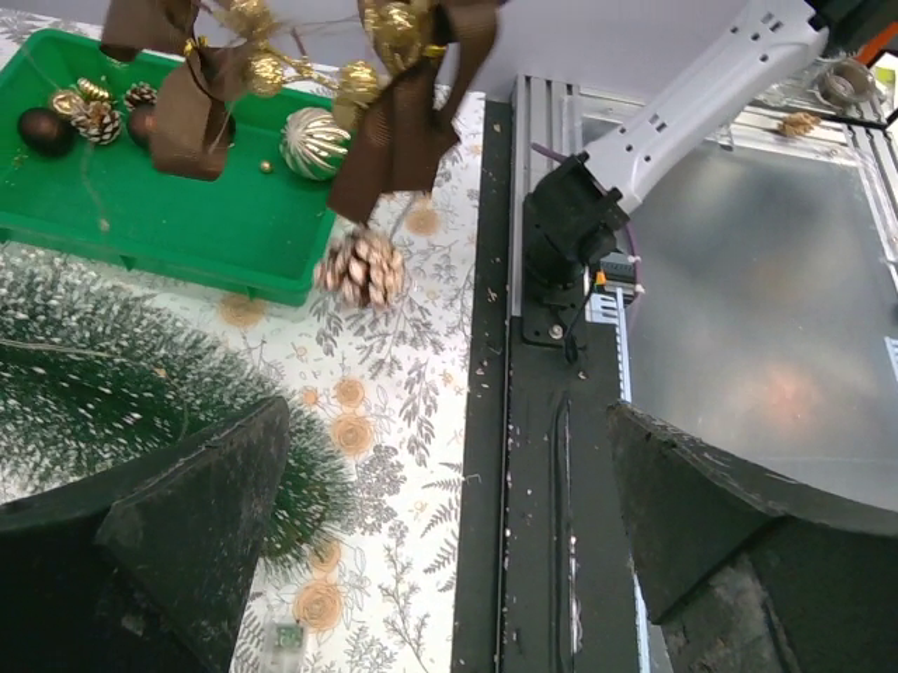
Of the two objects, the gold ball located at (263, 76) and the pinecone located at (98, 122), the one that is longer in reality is the pinecone.
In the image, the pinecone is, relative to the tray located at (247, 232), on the left.
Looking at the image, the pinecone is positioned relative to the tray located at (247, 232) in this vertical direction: up.
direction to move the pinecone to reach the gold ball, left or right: right
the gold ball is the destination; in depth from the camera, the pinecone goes closer
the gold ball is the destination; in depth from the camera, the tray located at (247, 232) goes closer
